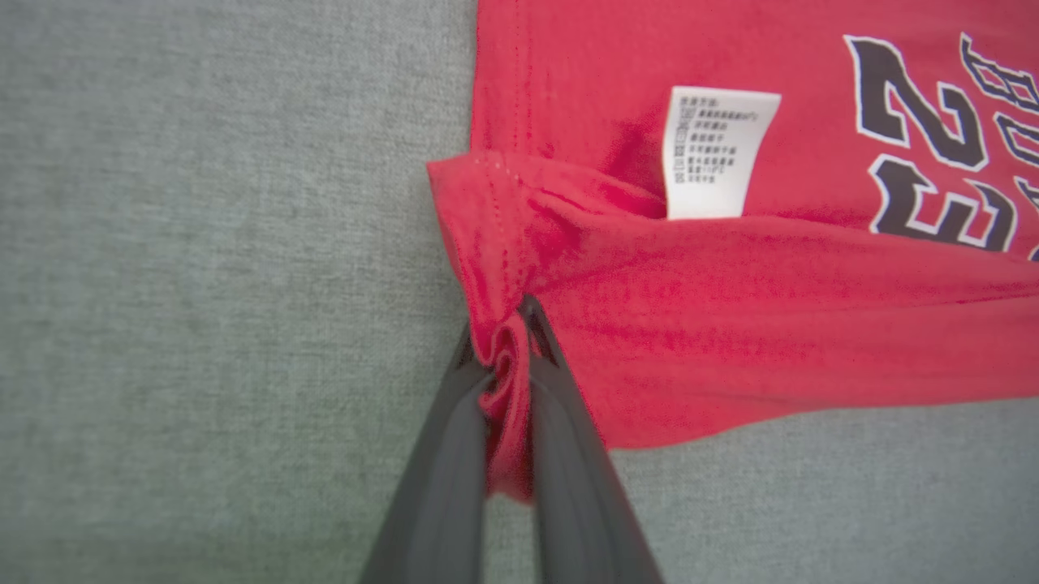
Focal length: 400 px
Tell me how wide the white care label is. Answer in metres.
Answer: 0.025 metres.
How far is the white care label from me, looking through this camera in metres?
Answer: 0.103 metres.
